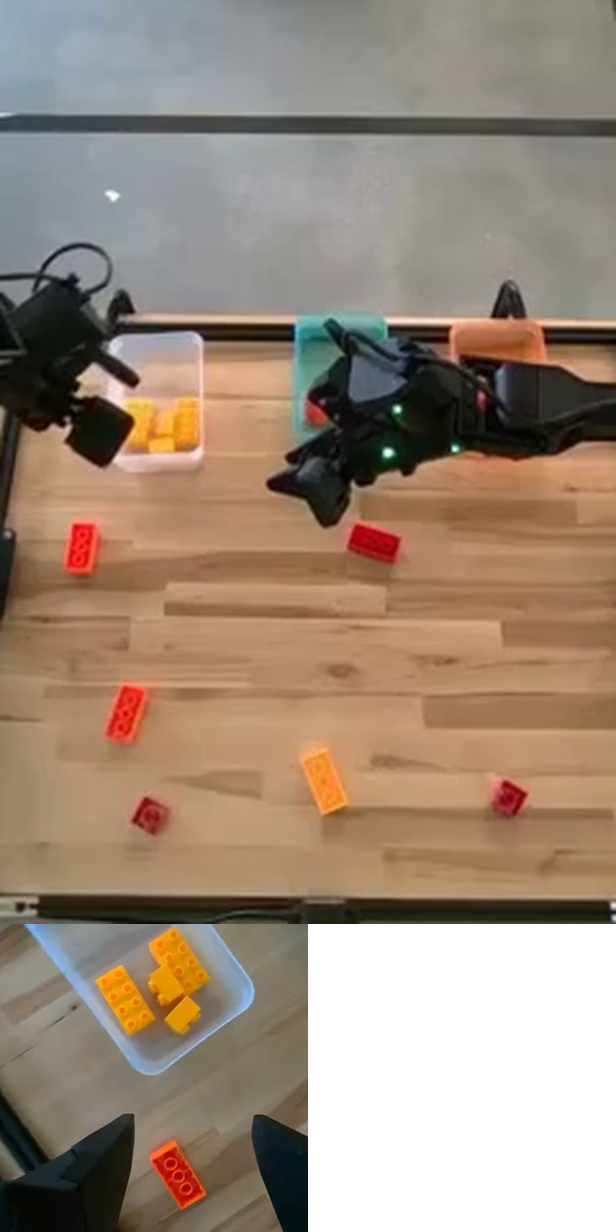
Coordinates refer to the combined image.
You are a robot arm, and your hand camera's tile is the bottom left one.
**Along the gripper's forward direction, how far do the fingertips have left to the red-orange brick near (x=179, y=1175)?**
Roughly 0.148m ahead of the tips.

